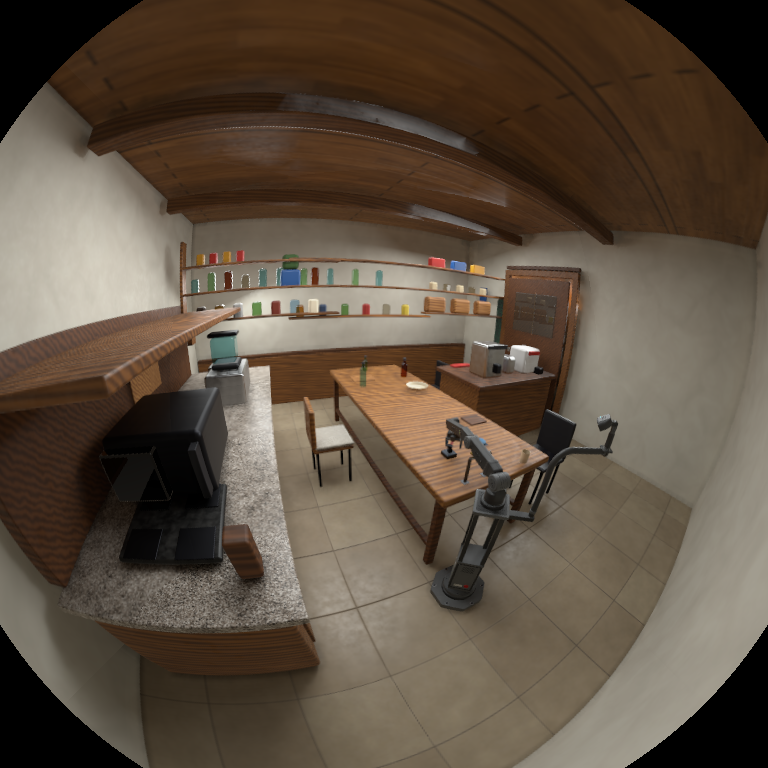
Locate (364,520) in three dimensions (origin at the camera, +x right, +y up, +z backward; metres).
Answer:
(-0.173, -1.210, -2.212)

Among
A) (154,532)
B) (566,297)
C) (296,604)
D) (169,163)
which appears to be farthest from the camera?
(566,297)

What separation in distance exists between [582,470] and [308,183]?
15.854 ft

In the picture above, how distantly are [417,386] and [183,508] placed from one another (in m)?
2.757

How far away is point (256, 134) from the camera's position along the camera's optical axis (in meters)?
1.283

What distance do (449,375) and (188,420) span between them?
9.843 feet

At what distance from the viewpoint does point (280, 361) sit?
435.2 cm

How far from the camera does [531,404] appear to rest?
359.4cm

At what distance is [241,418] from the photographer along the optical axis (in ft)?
6.456

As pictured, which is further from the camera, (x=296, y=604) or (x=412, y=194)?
(x=412, y=194)

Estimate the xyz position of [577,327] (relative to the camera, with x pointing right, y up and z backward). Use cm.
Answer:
(290.0, 84.7, -332.2)

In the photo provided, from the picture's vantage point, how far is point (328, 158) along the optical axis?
1869 millimetres

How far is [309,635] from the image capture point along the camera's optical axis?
1.008 metres

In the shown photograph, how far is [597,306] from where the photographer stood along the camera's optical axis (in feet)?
9.652

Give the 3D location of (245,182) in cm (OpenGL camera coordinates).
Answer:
(-150.6, 219.2, -213.2)

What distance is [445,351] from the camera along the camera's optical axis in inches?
221.85

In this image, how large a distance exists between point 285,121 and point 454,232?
4349 mm

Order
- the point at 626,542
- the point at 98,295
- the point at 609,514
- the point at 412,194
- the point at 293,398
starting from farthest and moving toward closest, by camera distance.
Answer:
the point at 293,398, the point at 412,194, the point at 609,514, the point at 626,542, the point at 98,295

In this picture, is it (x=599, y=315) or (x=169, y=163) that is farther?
(x=599, y=315)

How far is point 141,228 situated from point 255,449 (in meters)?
2.418

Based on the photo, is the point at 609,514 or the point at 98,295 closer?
the point at 98,295

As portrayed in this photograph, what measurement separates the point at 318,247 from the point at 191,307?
2352mm

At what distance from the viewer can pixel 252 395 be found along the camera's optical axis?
7.996ft
